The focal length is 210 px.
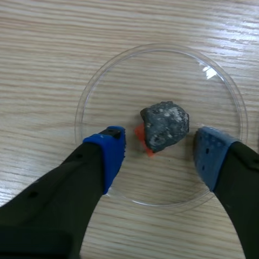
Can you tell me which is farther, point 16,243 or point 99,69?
point 99,69

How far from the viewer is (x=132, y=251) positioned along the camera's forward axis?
131 millimetres

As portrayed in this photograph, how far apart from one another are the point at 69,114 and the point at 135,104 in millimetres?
40

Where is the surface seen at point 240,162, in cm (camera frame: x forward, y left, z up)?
(9.0, -4.8, -1.4)

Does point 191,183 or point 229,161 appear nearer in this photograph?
point 229,161

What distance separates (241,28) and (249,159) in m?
0.07

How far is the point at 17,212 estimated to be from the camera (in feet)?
0.21

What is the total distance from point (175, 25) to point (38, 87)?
0.09 m

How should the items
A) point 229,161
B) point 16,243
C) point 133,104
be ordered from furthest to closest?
point 133,104 → point 229,161 → point 16,243

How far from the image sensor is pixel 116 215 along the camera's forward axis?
0.13 metres

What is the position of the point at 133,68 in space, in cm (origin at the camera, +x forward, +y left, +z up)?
(12.0, -0.2, 3.5)

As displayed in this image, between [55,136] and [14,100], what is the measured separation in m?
0.03

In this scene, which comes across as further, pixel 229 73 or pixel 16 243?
pixel 229 73

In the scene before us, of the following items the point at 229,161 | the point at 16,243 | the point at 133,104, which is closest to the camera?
the point at 16,243

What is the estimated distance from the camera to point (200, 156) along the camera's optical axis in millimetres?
124

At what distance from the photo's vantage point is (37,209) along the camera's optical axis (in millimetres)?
64

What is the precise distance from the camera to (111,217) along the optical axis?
131mm

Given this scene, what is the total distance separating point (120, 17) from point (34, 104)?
0.234 ft

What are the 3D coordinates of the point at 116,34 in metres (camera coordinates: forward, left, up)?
(0.119, 0.007, 0.053)

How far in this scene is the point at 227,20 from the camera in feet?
0.37

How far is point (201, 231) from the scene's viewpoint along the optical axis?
12.5 centimetres

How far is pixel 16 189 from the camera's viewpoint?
5.35 inches
